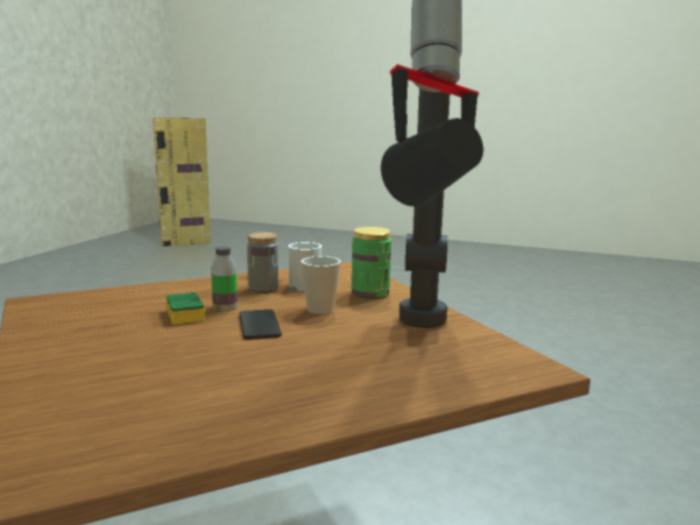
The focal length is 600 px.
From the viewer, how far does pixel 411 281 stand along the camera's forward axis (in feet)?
3.866

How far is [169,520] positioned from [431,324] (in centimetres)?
88.8

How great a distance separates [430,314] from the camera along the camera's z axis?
1.155 m

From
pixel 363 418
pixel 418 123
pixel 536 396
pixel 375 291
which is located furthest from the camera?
pixel 375 291

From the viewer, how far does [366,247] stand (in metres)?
1.300

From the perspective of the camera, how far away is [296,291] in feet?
4.503

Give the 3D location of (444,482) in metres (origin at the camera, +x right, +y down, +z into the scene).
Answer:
(0.266, 0.620, 1.698)

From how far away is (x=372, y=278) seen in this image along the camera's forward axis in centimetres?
131.6

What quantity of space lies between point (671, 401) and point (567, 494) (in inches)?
31.62

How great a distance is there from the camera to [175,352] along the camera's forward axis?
1029mm

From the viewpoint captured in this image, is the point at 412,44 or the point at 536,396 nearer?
the point at 412,44

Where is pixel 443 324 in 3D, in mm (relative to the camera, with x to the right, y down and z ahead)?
(182, 120, 1177)

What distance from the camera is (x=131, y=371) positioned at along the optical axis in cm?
95.0

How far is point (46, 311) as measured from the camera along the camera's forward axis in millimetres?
1216

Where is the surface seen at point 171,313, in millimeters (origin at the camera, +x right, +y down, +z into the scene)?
(-343, 99, 1155)

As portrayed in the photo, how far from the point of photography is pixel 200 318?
1.172 m

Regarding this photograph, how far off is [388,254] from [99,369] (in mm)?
635

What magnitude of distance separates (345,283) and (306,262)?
215 mm

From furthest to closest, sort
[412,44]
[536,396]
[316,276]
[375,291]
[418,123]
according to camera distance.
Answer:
[375,291] > [316,276] > [418,123] > [536,396] > [412,44]

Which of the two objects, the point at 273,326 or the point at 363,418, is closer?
the point at 363,418

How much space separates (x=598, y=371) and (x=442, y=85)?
2026 millimetres

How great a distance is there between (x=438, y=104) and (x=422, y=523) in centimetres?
105.4
